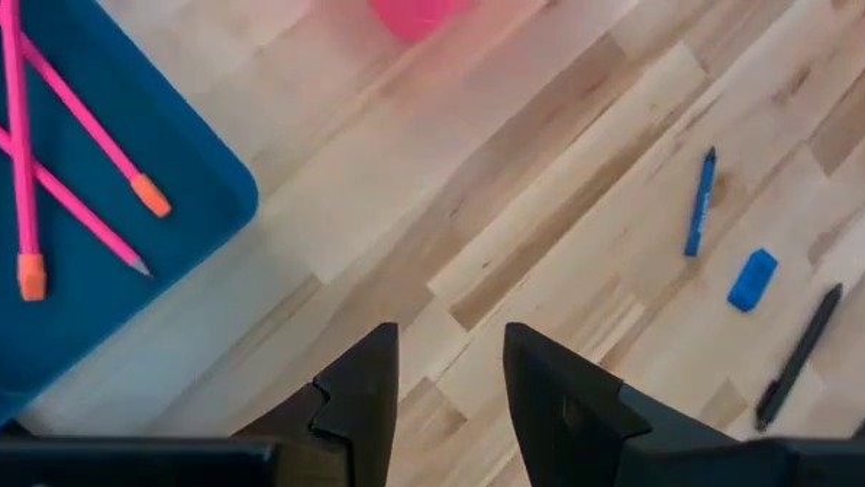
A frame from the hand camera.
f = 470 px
**If this photo were flipped top-to-bottom, on which side of centre would the dark blue translucent bin seen at (18, 341) be: right or left?**
left

**Quick one, camera's view: which side of the blue eraser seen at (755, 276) is farther from the gripper, left or right?**
right

**From which side should air be blown at the blue eraser to move it toward the photo's middle, left or right?**
right

